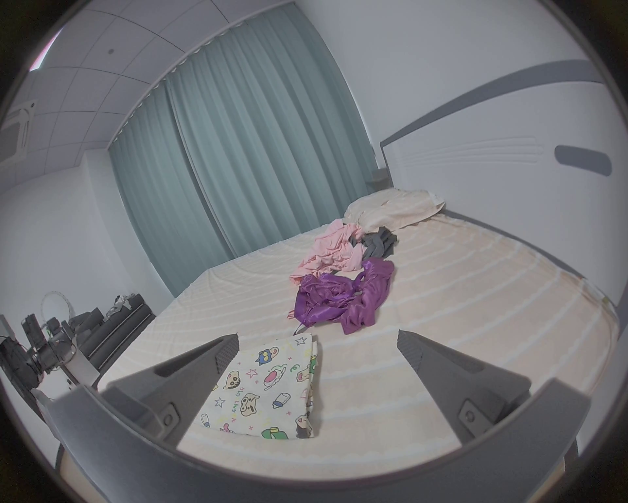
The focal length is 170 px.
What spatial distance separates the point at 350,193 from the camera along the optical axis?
62.93 inches

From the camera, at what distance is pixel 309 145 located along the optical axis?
136.2 centimetres

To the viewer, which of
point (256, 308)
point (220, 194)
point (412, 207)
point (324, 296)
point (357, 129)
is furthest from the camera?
point (220, 194)

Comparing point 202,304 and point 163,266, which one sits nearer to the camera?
point 202,304

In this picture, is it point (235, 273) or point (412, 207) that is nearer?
point (412, 207)

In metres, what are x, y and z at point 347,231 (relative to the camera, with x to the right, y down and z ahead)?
(0.126, -0.076, 0.622)

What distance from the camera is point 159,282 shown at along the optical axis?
6.656 ft

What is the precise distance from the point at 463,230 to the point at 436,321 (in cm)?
43.6

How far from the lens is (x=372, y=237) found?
60.2cm

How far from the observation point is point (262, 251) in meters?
1.348

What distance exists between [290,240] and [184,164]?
149.4 centimetres

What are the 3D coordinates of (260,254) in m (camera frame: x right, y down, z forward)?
(-0.419, 0.019, 1.295)

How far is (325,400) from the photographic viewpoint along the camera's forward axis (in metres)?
0.243

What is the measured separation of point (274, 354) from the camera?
0.349m

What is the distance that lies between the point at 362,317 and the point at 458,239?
1.520ft

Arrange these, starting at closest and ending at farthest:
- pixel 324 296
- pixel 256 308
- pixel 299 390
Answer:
pixel 299 390, pixel 324 296, pixel 256 308

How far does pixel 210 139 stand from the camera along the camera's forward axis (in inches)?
53.09

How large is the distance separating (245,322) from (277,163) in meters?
1.388

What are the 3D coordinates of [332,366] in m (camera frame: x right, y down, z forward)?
(0.038, 0.230, 0.304)

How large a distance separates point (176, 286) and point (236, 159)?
2026 millimetres

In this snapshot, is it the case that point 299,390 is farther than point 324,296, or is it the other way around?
point 324,296

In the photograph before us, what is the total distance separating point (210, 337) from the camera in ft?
1.746

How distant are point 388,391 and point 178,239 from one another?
2436 millimetres
